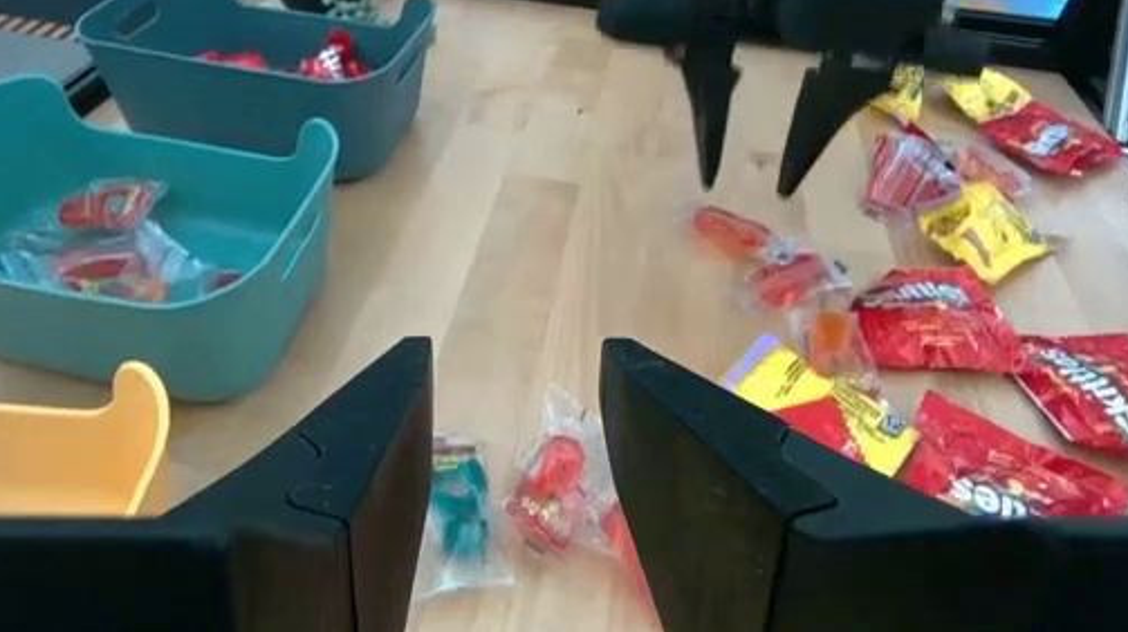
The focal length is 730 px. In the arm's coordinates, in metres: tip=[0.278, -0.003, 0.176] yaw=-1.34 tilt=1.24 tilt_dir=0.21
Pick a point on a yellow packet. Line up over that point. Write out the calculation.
Yellow packet: at (978, 227)
Where the gripper would land: below the picture
Gap right in the picture ≈ 0.292 m
Gap up in the picture ≈ 0.255 m
Picture right, in the arm's axes = (cos(yaw), sin(yaw)) = (cos(-1.34), sin(-1.34)) = (0.229, -0.973)
Picture up, in the arm's axes = (-sin(yaw), cos(yaw)) = (0.973, 0.229)
Move = gap right * picture right + gap up * picture up = 0.292 * (0.229, -0.973) + 0.255 * (0.973, 0.229) = (0.315, -0.226) m
Goal = tip + move = (0.278, -0.003) + (0.315, -0.226) = (0.593, -0.229) m
Length of the move = sqrt(0.315^2 + (-0.226)^2) = 0.388 m
Lined up to begin with (within 0.02 m)? 0.388 >= 0.02, so no
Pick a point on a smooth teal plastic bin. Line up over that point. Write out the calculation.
Smooth teal plastic bin: at (245, 207)
Where the gripper would land: below the picture
Gap right in the picture ≈ -0.124 m
Gap up in the picture ≈ 0.253 m
Picture right, in the arm's axes = (cos(yaw), sin(yaw)) = (cos(-1.34), sin(-1.34)) = (0.229, -0.973)
Picture up, in the arm's axes = (-sin(yaw), cos(yaw)) = (0.973, 0.229)
Move = gap right * picture right + gap up * picture up = -0.124 * (0.229, -0.973) + 0.253 * (0.973, 0.229) = (0.218, 0.179) m
Goal = tip + move = (0.278, -0.003) + (0.218, 0.179) = (0.496, 0.176) m
Length of the move = sqrt(0.218^2 + 0.179^2) = 0.282 m
Lined up to begin with (within 0.02 m)? 0.282 >= 0.02, so no
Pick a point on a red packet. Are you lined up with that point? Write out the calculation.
Red packet: at (1093, 375)
Where the gripper would land: below the picture
Gap right in the picture ≈ 0.294 m
Gap up in the picture ≈ 0.153 m
Picture right, in the arm's axes = (cos(yaw), sin(yaw)) = (cos(-1.34), sin(-1.34)) = (0.229, -0.973)
Picture up, in the arm's axes = (-sin(yaw), cos(yaw)) = (0.973, 0.229)
Move = gap right * picture right + gap up * picture up = 0.294 * (0.229, -0.973) + 0.153 * (0.973, 0.229) = (0.216, -0.251) m
Goal = tip + move = (0.278, -0.003) + (0.216, -0.251) = (0.494, -0.254) m
Length of the move = sqrt(0.216^2 + (-0.251)^2) = 0.331 m
Lined up (within 0.02 m)? 0.331 >= 0.02, so no
